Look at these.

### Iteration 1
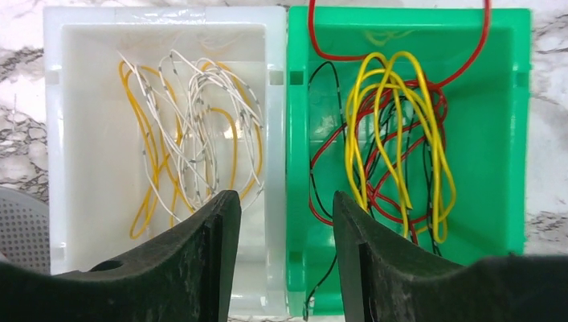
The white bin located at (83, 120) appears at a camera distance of 190 millimetres.
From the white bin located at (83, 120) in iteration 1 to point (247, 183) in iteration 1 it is 106 millimetres.

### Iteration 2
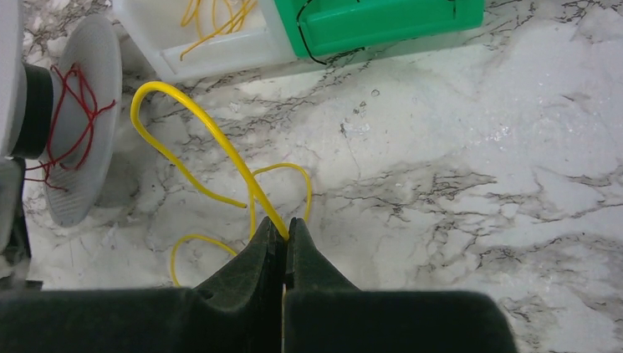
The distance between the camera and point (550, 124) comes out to 230 millimetres.
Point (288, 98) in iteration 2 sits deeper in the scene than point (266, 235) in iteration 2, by 174 millimetres.
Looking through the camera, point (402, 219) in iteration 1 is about 236 millimetres away.
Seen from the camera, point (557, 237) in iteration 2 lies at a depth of 229 millimetres.
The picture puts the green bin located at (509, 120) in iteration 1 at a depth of 169 millimetres.
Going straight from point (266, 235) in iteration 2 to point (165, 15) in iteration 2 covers 250 millimetres.
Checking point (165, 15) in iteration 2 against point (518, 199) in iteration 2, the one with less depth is point (518, 199) in iteration 2.
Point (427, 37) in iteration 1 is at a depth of 176 millimetres.
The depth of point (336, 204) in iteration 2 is 280 millimetres.
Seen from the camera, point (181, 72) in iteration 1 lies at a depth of 243 millimetres.
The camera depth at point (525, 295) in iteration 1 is 31 millimetres.
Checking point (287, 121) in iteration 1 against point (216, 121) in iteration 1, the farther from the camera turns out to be point (216, 121) in iteration 1.
